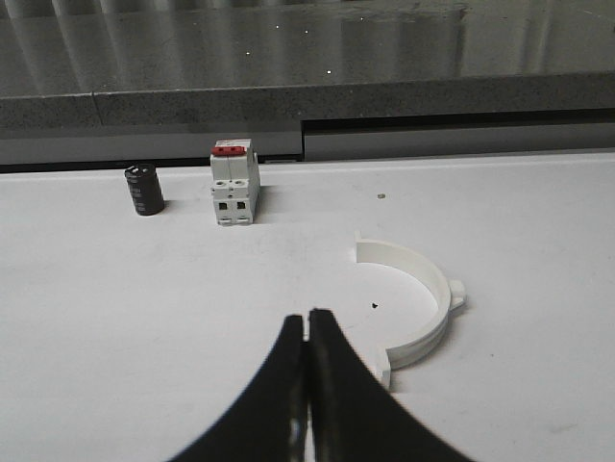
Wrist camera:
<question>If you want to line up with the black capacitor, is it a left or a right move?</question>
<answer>left</answer>
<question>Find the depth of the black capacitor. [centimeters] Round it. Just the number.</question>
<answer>47</answer>
